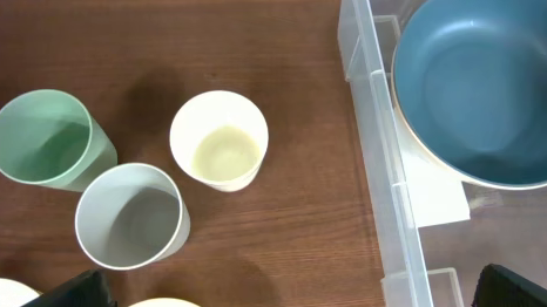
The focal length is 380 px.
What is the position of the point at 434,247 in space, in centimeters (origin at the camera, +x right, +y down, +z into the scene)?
(15.6, 9.1, 35.7)

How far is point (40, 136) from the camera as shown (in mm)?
350

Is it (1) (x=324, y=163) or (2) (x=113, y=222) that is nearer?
(2) (x=113, y=222)

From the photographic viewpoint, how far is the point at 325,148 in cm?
38.9

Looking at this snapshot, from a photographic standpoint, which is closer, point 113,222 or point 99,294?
point 99,294

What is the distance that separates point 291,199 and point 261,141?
0.080m

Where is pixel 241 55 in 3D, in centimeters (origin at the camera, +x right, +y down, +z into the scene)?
(-3.5, -10.7, 42.1)

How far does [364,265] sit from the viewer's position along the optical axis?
1.162 feet

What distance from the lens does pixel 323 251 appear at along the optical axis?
1.174ft

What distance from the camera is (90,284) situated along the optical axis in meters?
0.088

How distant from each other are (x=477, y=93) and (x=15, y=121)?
0.425m

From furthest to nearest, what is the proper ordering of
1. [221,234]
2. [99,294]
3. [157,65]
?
[157,65] > [221,234] > [99,294]

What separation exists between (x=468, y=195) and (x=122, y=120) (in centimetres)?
35.9

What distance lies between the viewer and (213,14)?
437 millimetres

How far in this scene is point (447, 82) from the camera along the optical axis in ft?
1.265

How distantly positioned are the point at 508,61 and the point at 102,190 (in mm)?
406

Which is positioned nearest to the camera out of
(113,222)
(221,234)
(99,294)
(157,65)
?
(99,294)

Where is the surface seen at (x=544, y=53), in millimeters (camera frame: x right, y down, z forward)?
(275, -102, 366)

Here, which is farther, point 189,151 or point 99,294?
point 189,151

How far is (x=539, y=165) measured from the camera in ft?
1.113

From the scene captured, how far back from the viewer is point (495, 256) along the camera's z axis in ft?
1.164

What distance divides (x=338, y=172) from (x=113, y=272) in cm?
22.9

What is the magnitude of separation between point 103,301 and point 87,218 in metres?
0.220
